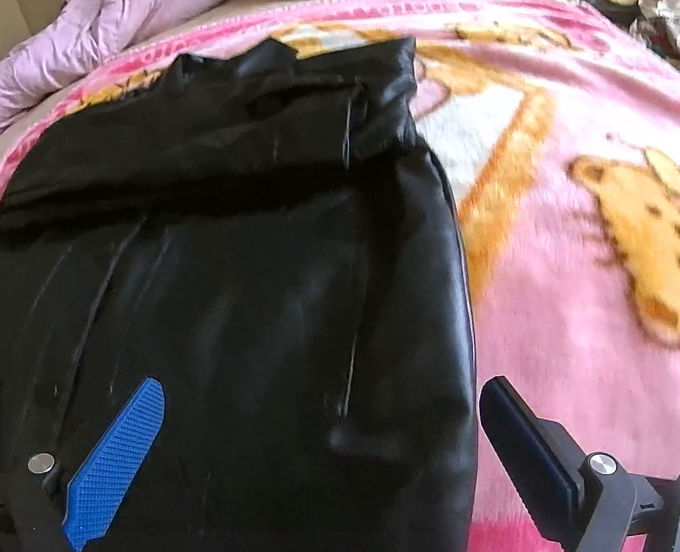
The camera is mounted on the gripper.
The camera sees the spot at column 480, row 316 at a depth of 18.3 centimetres.
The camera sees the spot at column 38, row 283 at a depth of 22.6 centimetres.
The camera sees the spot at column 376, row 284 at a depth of 18.6 centimetres.
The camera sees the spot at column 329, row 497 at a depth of 13.0 centimetres.
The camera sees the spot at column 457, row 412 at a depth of 13.9 centimetres.
